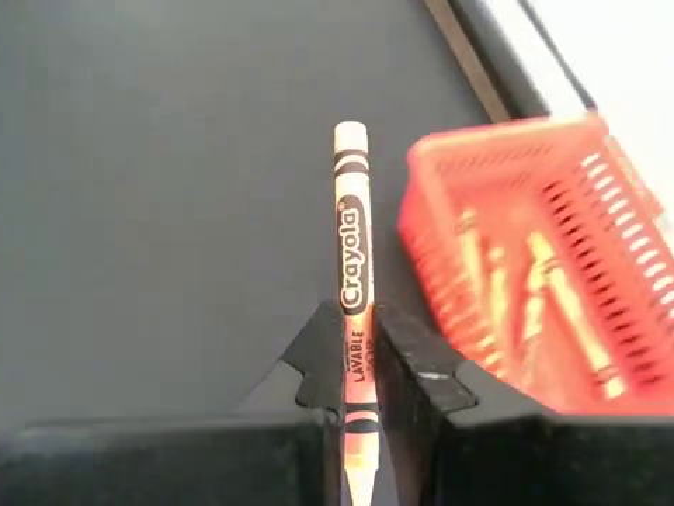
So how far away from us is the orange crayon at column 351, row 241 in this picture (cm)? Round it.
11 cm.
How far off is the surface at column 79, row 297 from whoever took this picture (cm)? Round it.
20 cm.
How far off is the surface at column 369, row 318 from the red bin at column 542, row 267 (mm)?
187 mm.
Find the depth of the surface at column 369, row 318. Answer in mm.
101 mm.
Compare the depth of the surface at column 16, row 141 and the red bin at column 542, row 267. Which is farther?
The red bin at column 542, row 267.
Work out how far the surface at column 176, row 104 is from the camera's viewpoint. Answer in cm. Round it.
25 cm.
